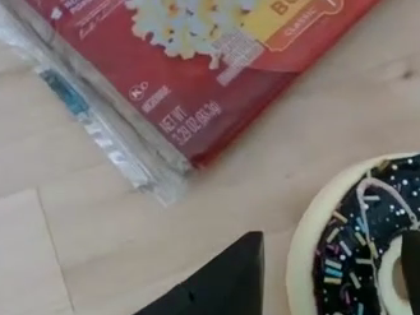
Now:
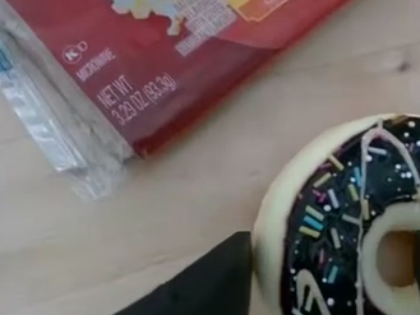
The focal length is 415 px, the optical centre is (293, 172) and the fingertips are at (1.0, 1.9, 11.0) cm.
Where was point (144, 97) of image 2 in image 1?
[197, 121]
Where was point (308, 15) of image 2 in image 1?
[322, 41]
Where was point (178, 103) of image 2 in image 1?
[223, 124]
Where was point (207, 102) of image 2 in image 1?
[246, 120]
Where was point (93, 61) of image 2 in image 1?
[154, 97]
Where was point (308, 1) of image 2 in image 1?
[321, 30]
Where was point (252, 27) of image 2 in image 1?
[276, 56]
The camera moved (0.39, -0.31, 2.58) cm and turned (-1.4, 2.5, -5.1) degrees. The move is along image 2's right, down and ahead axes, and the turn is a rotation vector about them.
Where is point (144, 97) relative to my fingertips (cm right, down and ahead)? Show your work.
Same point in image 1: (197, 121)
Lens distortion: small
Without the rotation = (197, 121) rotated by (1.4, -2.5, 5.1) degrees = (183, 101)
Parallax in x = 183 - 144 = 39 px
Pixels from centre = 183 - 293 = -110 px
Depth = (focal length * move right - pixels from centre * move ahead) / parallax = (415 * 0.39 - (-110) * 2.58) / 39 = (161.85 - (-283.8)) / 39 = 445.65 / 39 = 11.4 cm
Right of the camera = (x - centre x) * depth / focal length = (144 - 293) * 11.4 / 415 = -4.1 cm
Down from the camera = (y - centre y) * depth / focal length = (97 - 172) * 11.4 / 415 = -2.1 cm
From the fingertips = (right, down, depth) - fingertips = (-4.1, -2.1, 11.4) - (1.0, 1.9, 11.0) = (-5.1, -4.0, 0.4) cm
Between the fingers? no
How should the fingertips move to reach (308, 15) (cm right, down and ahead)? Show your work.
Same point in image 1: (322, 41)
Lens distortion: small
Without the rotation = (322, 41) rotated by (1.4, -2.5, 5.1) degrees = (316, 32)
Parallax in y = 32 - 15 = 17 px
Pixels from centre = 32 - 172 = -140 px
Depth = (focal length * move down - pixels from centre * move ahead) / parallax = (415 * (-0.31) - (-140) * 2.58) / 17 = (-128.65 - (-361.2)) / 17 = 232.55 / 17 = 13.7 cm
Right of the camera = (x - centre x) * depth / focal length = (308 - 293) * 13.7 / 415 = 0.5 cm
Down from the camera = (y - centre y) * depth / focal length = (15 - 172) * 13.7 / 415 = -5.2 cm
From the fingertips = (right, down, depth) - fingertips = (0.5, -5.2, 13.7) - (1.0, 1.9, 11.0) = (-0.5, -7.1, 2.7) cm
Between the fingers? no
